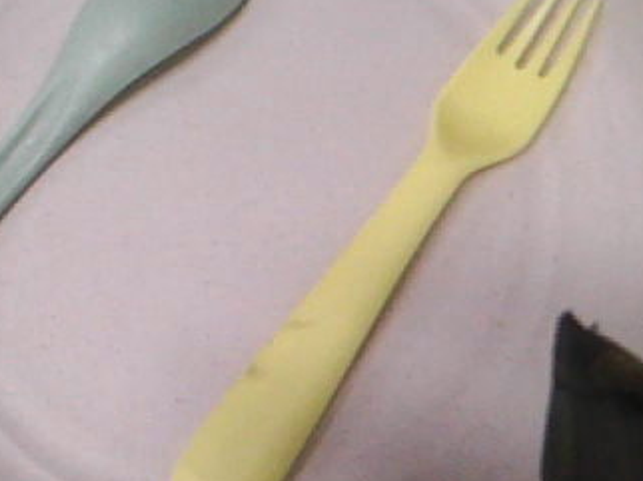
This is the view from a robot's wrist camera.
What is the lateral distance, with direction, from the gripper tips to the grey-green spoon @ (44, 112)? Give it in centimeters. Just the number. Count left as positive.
+5.6
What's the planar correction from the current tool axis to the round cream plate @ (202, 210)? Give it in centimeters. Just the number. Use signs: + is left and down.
(+1.3, +3.4)
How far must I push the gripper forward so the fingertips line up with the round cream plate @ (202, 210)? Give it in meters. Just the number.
0.136
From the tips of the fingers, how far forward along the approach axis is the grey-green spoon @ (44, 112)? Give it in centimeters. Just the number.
15.6
